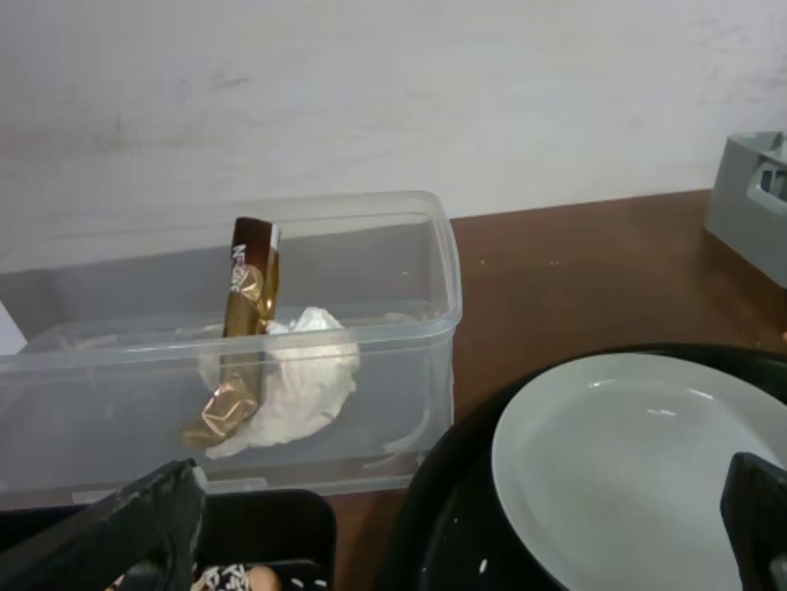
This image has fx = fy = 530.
Operator: Is the plate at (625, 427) located at the right of the gripper, in this picture? Reply YES or NO.
Robot: YES
Operator: What's the depth to the plate?
Robot: 0.330m
